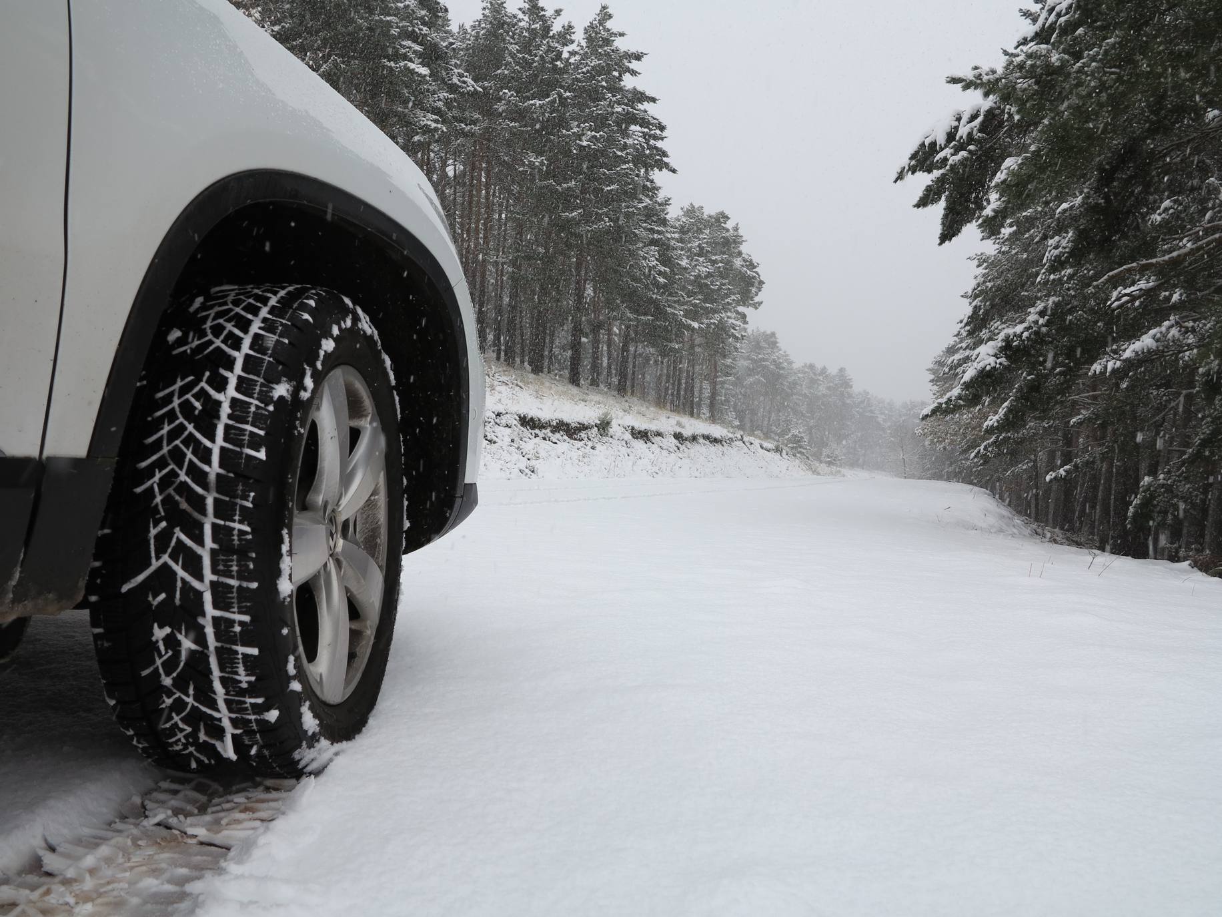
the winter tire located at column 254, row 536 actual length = 67 cm
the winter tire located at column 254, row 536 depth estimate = 109 cm
